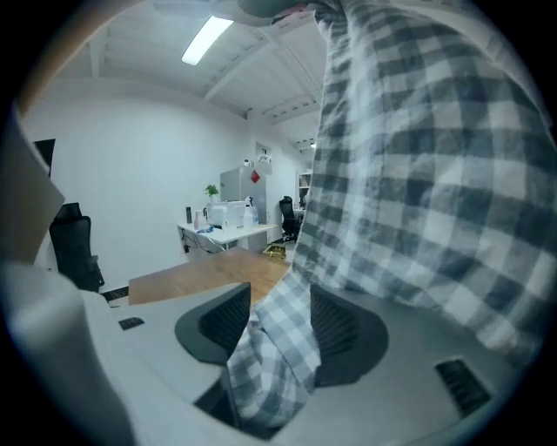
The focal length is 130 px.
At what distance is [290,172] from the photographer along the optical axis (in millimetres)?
3545

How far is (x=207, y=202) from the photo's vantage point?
5.777 feet

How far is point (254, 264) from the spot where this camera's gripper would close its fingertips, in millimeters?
514

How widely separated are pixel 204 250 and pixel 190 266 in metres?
1.396

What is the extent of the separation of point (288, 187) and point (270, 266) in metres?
3.193

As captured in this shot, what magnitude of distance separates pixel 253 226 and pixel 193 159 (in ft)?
4.596

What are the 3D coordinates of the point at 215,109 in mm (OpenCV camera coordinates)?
(-1058, -1841, 1576)

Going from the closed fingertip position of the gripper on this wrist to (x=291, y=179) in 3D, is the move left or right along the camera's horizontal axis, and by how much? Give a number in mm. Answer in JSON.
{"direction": "right", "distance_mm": 330}

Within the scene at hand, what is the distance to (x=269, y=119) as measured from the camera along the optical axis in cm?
234.4

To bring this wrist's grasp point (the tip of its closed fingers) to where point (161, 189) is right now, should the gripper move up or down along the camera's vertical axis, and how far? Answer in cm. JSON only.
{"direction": "up", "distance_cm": 46.4}

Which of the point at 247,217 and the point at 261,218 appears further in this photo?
the point at 261,218

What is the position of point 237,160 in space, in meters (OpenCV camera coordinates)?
(-0.765, -1.095, 2.094)

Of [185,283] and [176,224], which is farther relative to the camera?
[176,224]

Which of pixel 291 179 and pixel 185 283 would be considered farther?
pixel 291 179

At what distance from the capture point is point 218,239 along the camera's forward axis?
0.841 m

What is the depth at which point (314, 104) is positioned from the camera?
6.101 ft

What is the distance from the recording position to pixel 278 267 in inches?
21.95

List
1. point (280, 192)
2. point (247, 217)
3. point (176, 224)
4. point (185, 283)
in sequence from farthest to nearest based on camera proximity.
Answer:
point (280, 192)
point (176, 224)
point (247, 217)
point (185, 283)

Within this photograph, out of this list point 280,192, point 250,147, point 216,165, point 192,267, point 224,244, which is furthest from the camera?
point 280,192

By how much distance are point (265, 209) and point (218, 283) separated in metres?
1.656

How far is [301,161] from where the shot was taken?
408.2 cm

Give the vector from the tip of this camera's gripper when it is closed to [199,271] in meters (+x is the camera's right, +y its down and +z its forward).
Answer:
(-0.350, 0.159, 0.394)

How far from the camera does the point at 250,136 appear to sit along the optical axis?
2089 mm

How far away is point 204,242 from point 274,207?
154.9 centimetres

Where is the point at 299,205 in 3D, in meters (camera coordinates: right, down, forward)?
(0.532, -0.505, 3.605)

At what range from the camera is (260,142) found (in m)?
2.234

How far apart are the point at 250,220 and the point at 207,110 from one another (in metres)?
1.995
